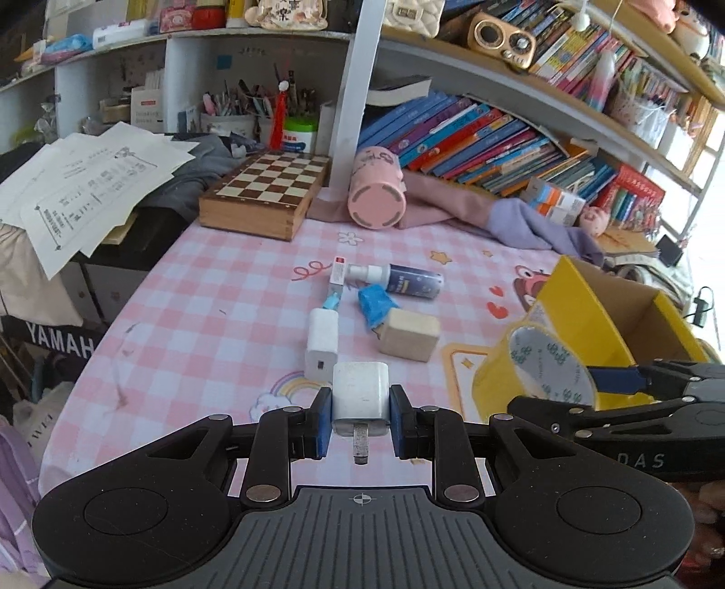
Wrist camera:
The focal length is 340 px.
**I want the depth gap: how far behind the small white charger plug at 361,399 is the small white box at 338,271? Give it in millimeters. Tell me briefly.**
250 mm farther.

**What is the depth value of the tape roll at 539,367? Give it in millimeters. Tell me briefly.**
237 mm or so.

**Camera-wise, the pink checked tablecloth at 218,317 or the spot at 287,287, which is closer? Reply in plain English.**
The pink checked tablecloth at 218,317, by the look of it.

